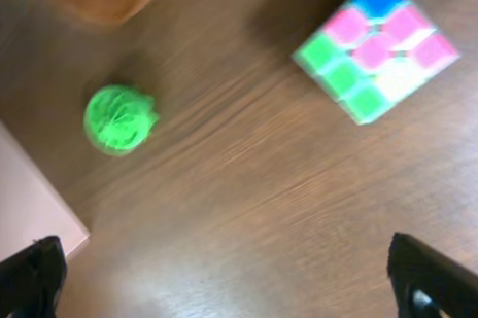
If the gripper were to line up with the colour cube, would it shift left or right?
right
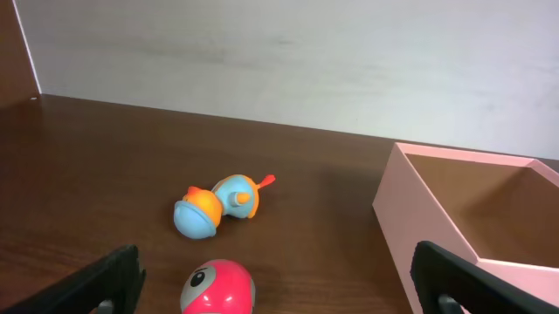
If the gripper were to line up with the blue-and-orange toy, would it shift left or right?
left
